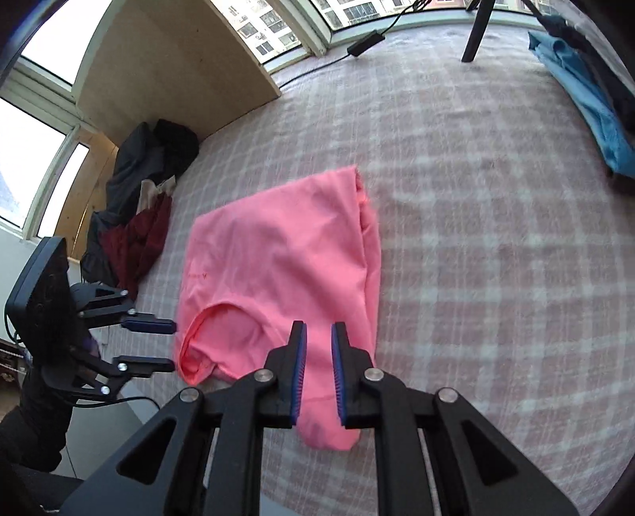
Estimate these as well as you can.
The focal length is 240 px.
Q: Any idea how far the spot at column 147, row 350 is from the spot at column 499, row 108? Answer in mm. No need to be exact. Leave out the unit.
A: 622
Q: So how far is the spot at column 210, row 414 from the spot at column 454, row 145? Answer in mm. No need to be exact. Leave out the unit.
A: 255
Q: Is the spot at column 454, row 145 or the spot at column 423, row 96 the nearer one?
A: spot at column 454, row 145
